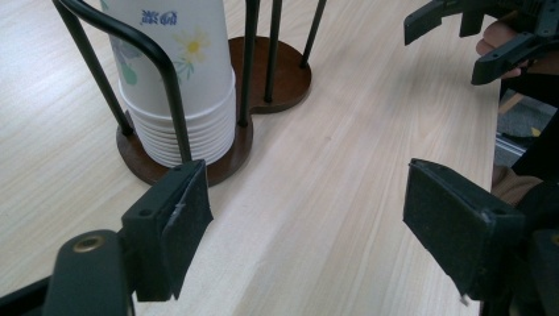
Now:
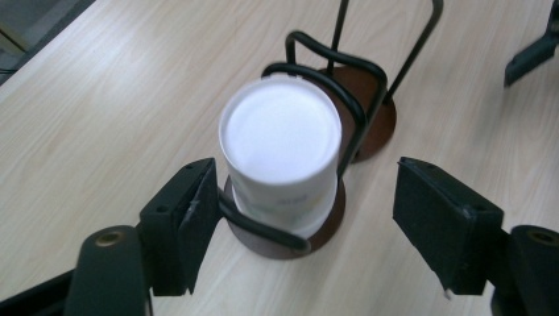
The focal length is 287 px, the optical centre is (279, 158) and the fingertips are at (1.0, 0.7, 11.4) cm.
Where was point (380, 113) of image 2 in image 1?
[296, 74]
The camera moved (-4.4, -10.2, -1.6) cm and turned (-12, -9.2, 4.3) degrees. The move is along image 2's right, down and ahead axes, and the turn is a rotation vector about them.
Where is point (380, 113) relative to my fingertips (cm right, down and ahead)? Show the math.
Same point in image 1: (296, 74)
Lens distortion: small
Corrected for the turn = (296, 74) rotated by (12, 9.2, -4.3) degrees = (337, -3)
Parallax in y = -3 − 113 = -116 px
Pixels from centre = -3 − 158 = -161 px
Depth = (focal length × move down − pixels from centre × move ahead) ÷ parallax = (287 × (-10.2) − (-161) × (-1.6)) ÷ (-116) = (-2927.4 − 257.6) ÷ (-116) = -3185 ÷ (-116) = 27.5 cm
Right of the camera = (x − centre x) × depth ÷ focal length = (380 − 279) × 27.5 ÷ 287 = 9.7 cm
Down from the camera = (y − centre y) × depth ÷ focal length = (113 − 158) × 27.5 ÷ 287 = -4.3 cm
From the fingertips = (right, down, depth) − fingertips = (9.7, -4.3, 27.5) − (1.0, 0.7, 11.4) = (8.7, -5.0, 16.1) cm
If I closed now, would that point be between the fingertips? no
